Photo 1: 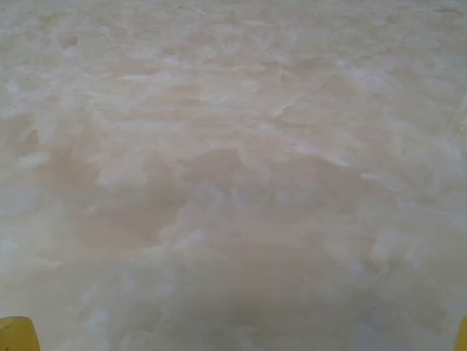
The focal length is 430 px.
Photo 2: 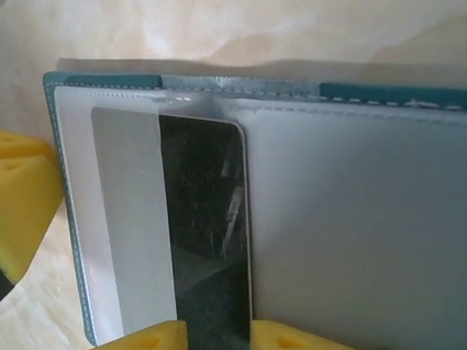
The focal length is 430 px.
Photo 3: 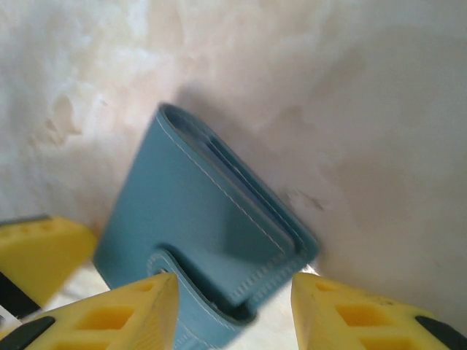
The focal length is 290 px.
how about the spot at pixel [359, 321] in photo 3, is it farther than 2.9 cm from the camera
Yep.

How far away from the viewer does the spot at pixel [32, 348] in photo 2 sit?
25.3 cm.

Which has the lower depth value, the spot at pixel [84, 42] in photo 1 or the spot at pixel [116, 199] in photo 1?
I'd say the spot at pixel [116, 199] in photo 1.

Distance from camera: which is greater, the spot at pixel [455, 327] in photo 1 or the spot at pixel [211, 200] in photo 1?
My answer is the spot at pixel [211, 200] in photo 1.

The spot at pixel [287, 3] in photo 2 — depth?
About 7.9 cm from the camera.

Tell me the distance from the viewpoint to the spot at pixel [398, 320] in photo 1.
Depth: 18.2 cm.

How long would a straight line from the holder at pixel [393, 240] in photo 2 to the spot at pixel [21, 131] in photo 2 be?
It's about 15.8 cm.

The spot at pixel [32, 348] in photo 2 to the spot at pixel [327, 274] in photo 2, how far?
About 23.6 cm.

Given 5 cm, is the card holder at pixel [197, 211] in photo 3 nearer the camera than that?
Nope.

